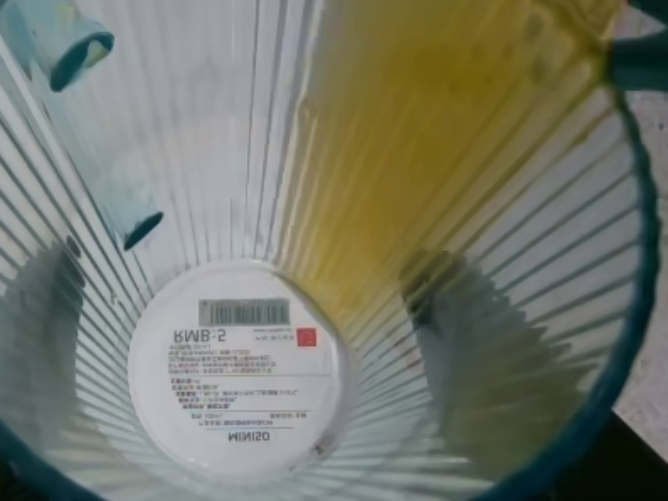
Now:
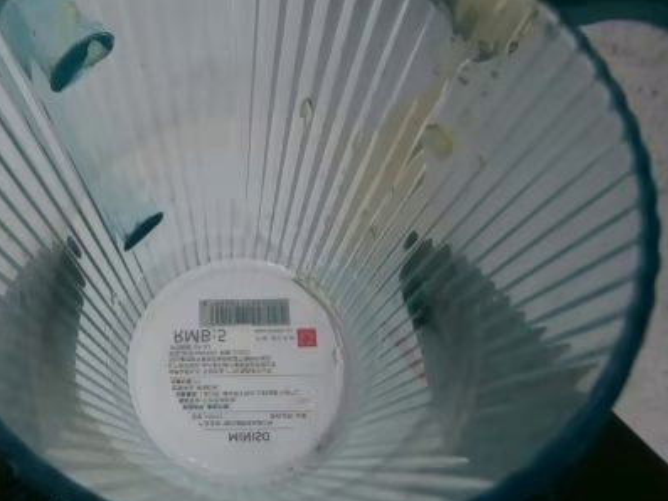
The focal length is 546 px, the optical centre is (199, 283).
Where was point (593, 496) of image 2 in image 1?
on the gripper
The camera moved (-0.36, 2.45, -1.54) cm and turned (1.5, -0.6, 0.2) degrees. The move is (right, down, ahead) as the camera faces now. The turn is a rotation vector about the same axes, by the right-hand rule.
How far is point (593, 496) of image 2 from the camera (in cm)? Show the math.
Match in image 1: it moves with the camera, so can't triangulate
Depth: about 6.9 cm
